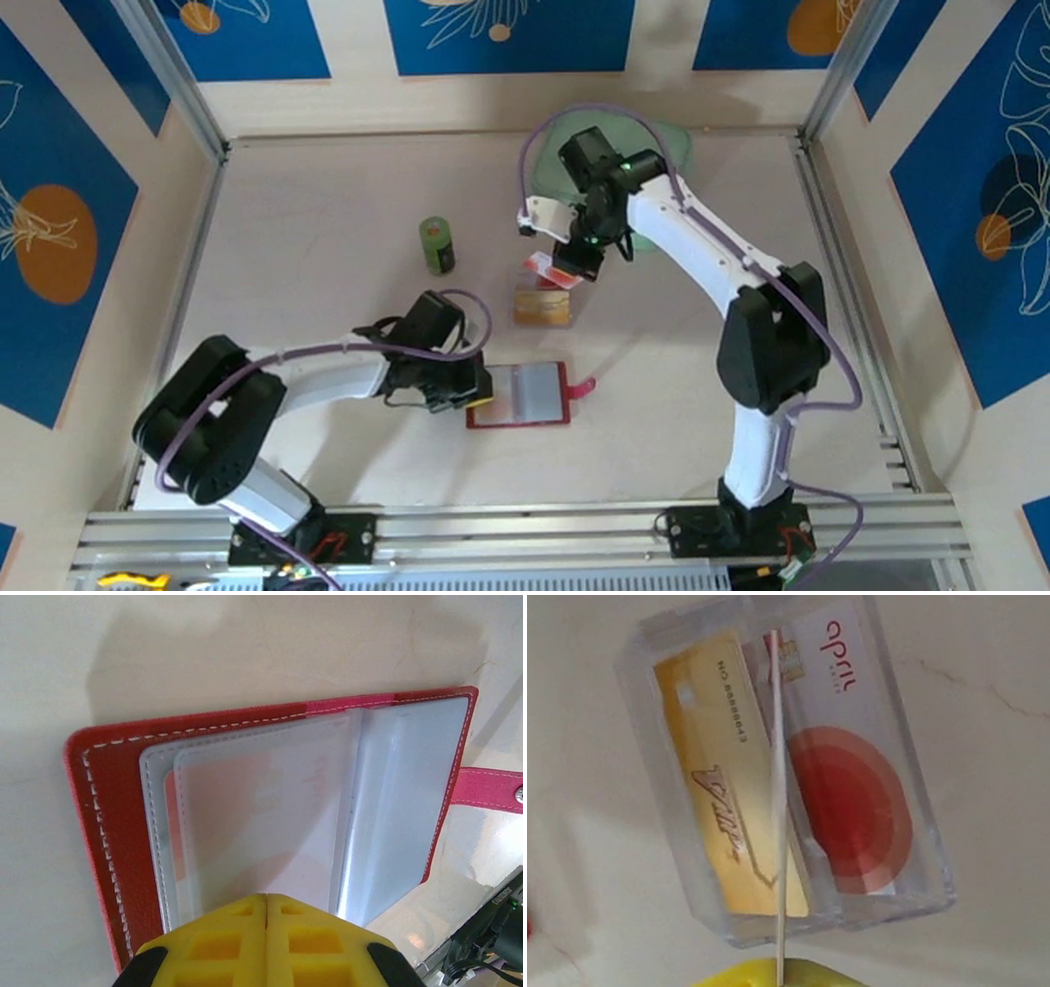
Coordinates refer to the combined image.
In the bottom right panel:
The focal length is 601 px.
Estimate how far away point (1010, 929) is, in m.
0.229
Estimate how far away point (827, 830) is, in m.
0.179
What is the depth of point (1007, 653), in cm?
21.9
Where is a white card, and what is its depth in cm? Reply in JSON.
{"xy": [846, 792], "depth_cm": 17.4}
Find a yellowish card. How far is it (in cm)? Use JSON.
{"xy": [724, 800], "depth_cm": 19.3}
